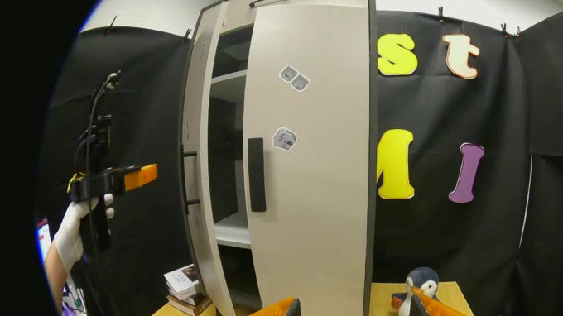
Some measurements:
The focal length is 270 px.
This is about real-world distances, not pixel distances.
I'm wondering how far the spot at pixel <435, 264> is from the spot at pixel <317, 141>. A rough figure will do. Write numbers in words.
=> Ninety-two centimetres
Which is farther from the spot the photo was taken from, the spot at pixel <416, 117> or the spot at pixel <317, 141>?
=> The spot at pixel <416, 117>
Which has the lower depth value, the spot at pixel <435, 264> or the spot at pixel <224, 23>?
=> The spot at pixel <224, 23>
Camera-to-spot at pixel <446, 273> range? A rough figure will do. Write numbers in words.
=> Eighty-nine centimetres
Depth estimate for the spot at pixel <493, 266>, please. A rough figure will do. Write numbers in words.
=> Eighty-three centimetres
